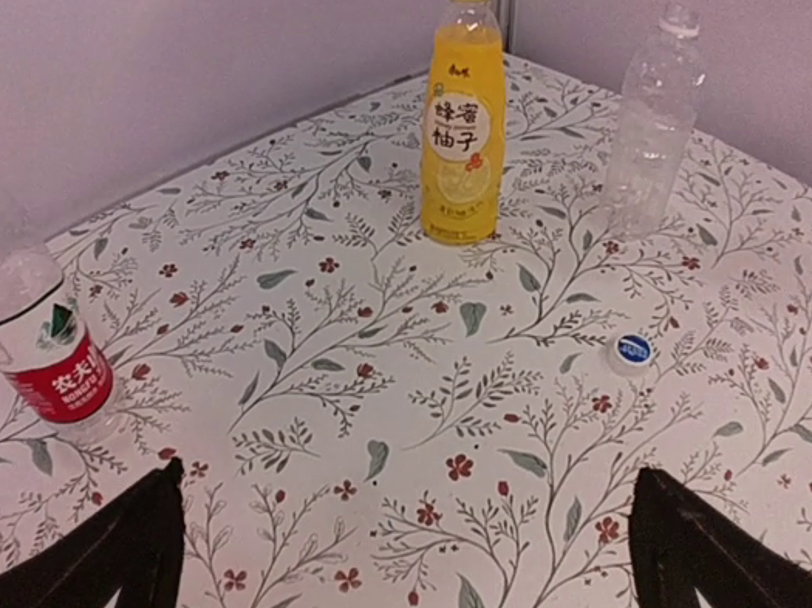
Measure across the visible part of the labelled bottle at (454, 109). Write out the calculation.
Real size ≈ 5.8 cm
Opposite edges: (426, 109), (504, 109)
Apparent size = 504 − 426 = 78 px
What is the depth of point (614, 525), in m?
0.26
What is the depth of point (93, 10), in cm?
41.4
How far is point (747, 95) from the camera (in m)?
0.58
